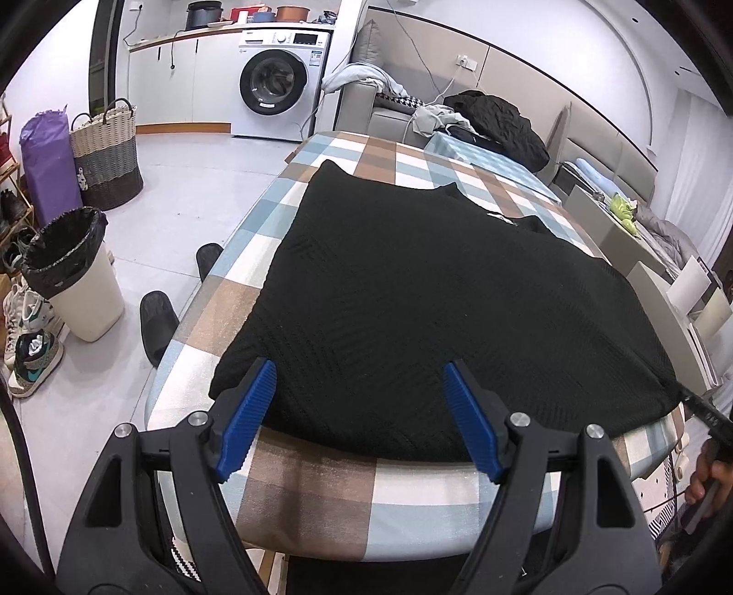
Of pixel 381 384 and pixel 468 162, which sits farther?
pixel 468 162

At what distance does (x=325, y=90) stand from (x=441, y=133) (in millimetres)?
846

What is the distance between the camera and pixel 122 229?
3.269ft

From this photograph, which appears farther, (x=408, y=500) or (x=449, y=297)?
(x=449, y=297)

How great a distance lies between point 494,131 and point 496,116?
0.687ft

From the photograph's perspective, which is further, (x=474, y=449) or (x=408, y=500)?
(x=408, y=500)

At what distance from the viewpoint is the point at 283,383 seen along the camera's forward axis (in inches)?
5.72

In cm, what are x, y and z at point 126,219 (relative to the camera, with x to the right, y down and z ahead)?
(-119.8, -34.6, 105.5)

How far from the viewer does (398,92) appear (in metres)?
1.727

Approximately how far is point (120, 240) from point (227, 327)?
1293 mm

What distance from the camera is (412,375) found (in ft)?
0.574

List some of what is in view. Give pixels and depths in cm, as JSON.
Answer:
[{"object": "checked table", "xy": [321, 494], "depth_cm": 12.5}]

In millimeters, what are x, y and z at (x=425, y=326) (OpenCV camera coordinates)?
(51, 30, 208)

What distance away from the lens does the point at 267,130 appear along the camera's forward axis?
78.18 inches

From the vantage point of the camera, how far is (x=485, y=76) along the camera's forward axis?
195.7 cm

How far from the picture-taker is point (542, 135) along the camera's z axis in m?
2.286

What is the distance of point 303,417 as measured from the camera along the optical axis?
138 millimetres

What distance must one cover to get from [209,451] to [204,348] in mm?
126
